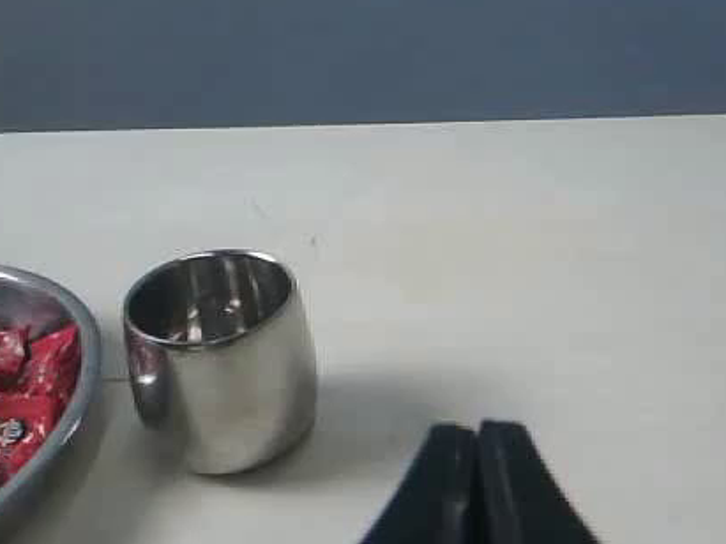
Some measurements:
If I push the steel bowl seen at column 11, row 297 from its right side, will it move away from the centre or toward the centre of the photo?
Away from the centre.
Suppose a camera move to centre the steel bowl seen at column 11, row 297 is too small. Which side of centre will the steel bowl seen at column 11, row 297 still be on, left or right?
Left.
